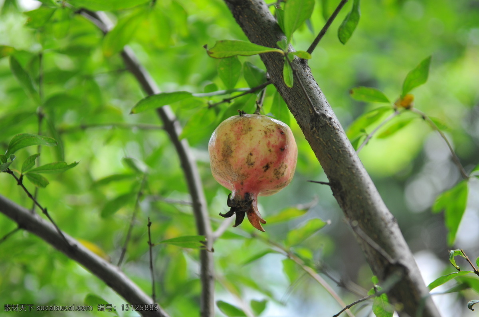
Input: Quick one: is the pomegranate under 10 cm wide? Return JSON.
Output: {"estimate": true}
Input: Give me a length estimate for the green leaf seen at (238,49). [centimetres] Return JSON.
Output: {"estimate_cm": 5.3}
